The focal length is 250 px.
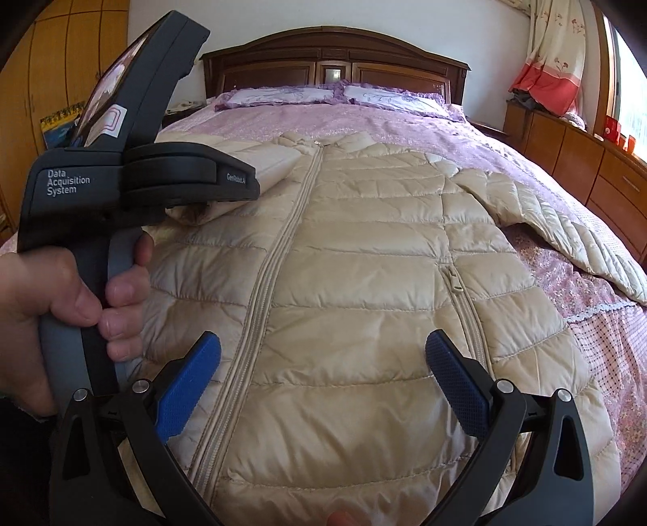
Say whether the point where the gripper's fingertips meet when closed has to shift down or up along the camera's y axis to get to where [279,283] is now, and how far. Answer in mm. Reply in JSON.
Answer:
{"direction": "up", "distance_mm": 26}

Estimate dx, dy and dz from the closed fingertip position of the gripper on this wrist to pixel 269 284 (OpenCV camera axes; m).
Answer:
(-0.033, -0.025, 0.019)

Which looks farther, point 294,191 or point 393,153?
point 393,153

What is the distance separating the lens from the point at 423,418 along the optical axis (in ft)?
0.273

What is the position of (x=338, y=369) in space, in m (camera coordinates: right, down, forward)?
(0.007, 0.046, 0.105)

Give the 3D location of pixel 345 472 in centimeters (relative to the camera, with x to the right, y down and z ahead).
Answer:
(0.9, 7.7, 6.8)

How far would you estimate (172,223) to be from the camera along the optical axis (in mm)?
199

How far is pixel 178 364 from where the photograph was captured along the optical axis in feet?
0.247

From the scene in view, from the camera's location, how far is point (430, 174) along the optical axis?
285 millimetres

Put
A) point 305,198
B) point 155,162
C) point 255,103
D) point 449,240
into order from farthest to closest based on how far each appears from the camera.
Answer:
point 255,103 → point 305,198 → point 449,240 → point 155,162

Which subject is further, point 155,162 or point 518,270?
point 518,270

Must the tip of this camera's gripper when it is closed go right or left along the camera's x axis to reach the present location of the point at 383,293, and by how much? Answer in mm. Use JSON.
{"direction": "right", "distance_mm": 35}

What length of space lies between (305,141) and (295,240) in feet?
0.958

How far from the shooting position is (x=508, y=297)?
14.0 centimetres

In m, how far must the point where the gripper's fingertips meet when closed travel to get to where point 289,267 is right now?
0.050

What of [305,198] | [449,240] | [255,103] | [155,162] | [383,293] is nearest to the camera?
[155,162]

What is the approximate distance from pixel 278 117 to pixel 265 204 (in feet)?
2.441

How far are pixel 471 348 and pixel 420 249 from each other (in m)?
0.085

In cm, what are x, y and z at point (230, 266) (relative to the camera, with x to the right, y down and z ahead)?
(-6.1, 0.1, 15.8)

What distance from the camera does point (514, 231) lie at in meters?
0.232

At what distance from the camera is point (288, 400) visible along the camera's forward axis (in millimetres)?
93

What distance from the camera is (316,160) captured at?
0.340 m

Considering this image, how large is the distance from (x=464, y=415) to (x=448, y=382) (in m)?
0.018

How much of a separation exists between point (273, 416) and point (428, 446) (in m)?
0.065

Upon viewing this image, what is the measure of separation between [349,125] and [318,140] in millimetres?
323

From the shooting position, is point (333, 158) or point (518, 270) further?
point (333, 158)

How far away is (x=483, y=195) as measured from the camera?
23.8 centimetres
